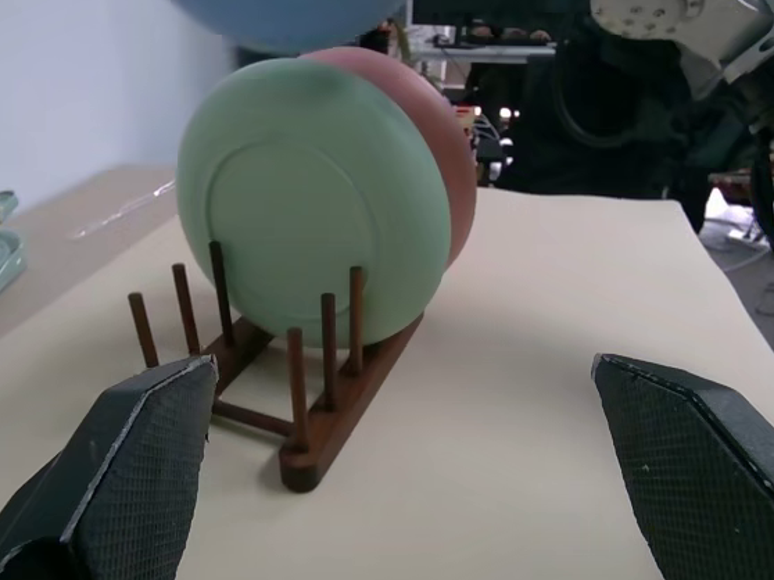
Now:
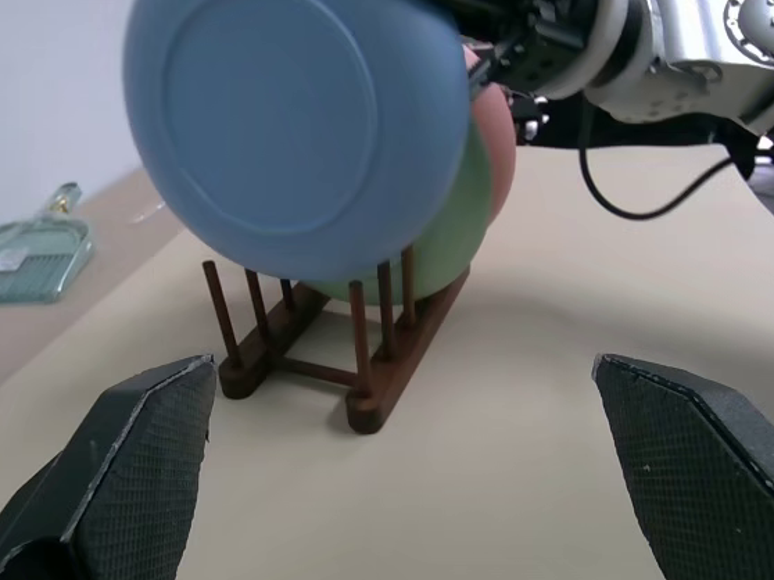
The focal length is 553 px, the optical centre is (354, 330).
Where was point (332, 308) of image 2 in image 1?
[279, 345]
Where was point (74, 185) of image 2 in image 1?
[11, 193]
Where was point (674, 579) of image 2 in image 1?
on the gripper
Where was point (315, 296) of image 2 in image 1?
[258, 333]
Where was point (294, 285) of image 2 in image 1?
[235, 320]
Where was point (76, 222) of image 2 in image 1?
[8, 234]
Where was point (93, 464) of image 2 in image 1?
on the gripper
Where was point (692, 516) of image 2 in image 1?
on the gripper
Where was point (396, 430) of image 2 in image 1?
[333, 487]
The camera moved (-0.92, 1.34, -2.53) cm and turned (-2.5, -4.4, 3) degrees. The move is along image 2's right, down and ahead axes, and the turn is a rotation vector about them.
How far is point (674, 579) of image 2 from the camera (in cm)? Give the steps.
Match in image 1: it moves with the camera, so can't triangulate
Estimated depth ≈ 7.7 cm
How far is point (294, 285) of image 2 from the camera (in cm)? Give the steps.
Match in image 1: (235, 320)
Lens distortion: small
Without the rotation = (235, 320) rotated by (2.5, 4.4, -3) degrees = (278, 301)
Shift in x = 278 − 294 = -16 px
Pixels from centre = 278 − 354 = -76 px
Depth = (focal length × move right − pixels from centre × move ahead) ÷ shift = (553 × (-0.92) − (-76) × (-2.53)) ÷ (-16) = (-508.76 − 192.28) ÷ (-16) = -701.04 ÷ (-16) = 43.8 cm
